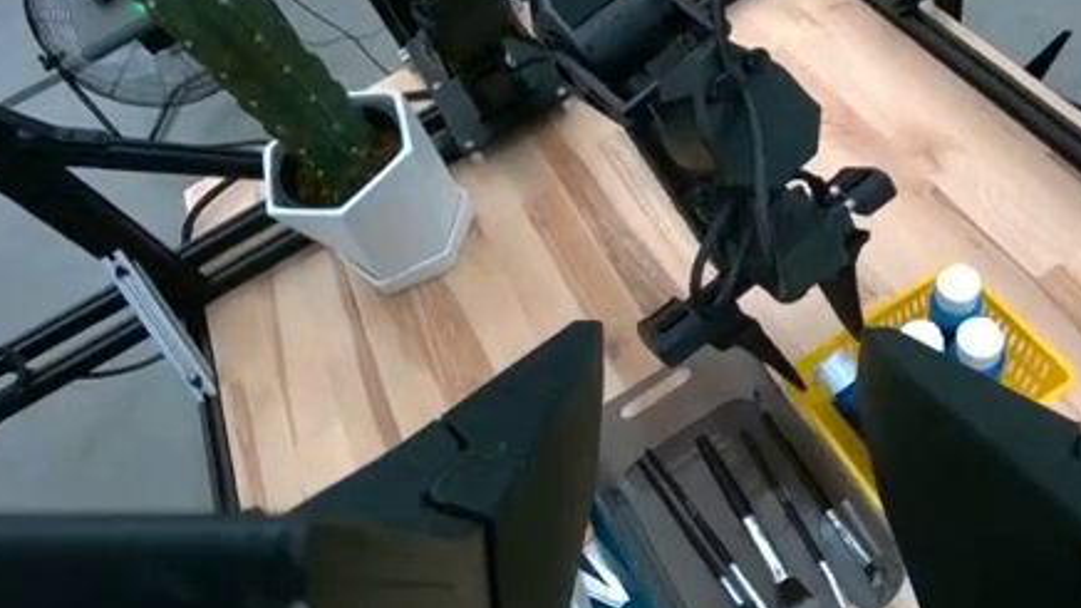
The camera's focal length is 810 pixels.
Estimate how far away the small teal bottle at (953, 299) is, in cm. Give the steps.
Physical span ≈ 4.0 cm
Endpoints: (930, 319), (979, 278)
Span in pixels = √((979 − 930)² + (319 − 278)²) = 64 px
Depth = focal length × physical span / span in pixels = 810 × 4.0 / 64 = 50.6 cm
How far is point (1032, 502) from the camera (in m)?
0.065
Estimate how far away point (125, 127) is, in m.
2.391
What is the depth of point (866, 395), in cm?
10.1
